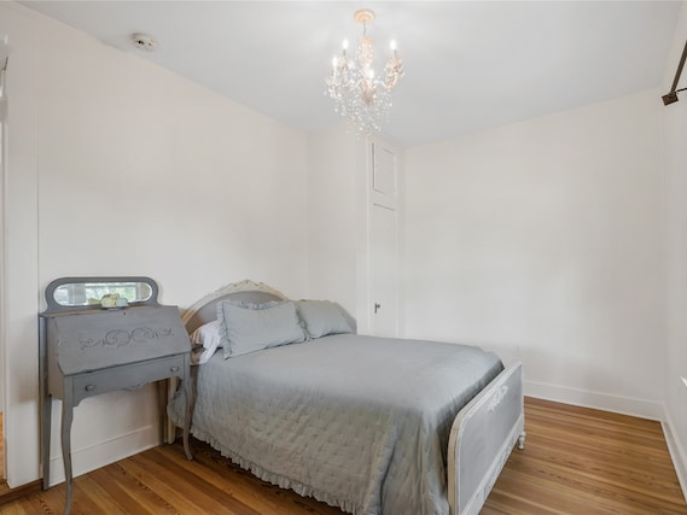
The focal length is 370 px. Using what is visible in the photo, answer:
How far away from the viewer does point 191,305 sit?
285 cm

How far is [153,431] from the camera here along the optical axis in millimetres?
2576

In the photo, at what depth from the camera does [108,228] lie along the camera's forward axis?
2.41 m

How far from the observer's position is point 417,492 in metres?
1.50

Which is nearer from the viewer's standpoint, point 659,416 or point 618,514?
point 618,514

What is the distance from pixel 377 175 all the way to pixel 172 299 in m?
2.36

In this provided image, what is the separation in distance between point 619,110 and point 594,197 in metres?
0.74

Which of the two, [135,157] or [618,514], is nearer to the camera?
[618,514]

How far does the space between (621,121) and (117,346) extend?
413 cm

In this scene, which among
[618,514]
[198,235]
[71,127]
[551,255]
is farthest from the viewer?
[551,255]

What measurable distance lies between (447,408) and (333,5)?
2204 mm

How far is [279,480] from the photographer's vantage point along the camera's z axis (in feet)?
6.30

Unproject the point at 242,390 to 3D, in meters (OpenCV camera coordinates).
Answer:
(-0.59, 0.77, 2.15)

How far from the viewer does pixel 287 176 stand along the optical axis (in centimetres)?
382

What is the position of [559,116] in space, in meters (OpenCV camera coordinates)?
(2.01, -1.31, 3.50)

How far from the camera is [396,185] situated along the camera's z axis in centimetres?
429

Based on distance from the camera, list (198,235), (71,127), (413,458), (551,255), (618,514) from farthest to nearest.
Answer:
1. (551,255)
2. (198,235)
3. (71,127)
4. (618,514)
5. (413,458)

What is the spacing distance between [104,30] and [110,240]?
4.32 feet

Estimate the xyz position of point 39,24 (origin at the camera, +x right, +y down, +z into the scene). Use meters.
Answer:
(-1.78, -1.36, 2.15)

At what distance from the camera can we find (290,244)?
12.5 ft

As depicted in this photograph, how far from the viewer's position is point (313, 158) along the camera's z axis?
13.2ft

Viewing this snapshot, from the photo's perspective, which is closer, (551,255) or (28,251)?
(28,251)

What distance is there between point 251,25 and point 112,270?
178 centimetres
